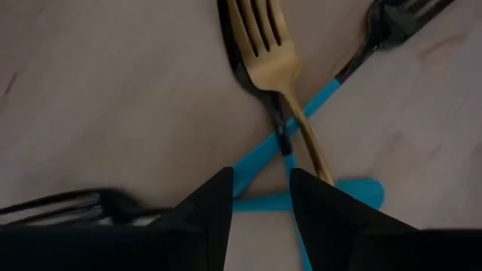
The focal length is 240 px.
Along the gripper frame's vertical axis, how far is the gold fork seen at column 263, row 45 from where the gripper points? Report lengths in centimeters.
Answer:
up: 5.7
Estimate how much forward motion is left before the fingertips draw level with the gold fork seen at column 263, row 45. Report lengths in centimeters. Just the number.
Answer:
1.8
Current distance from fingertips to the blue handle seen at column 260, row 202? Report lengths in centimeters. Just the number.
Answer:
1.3
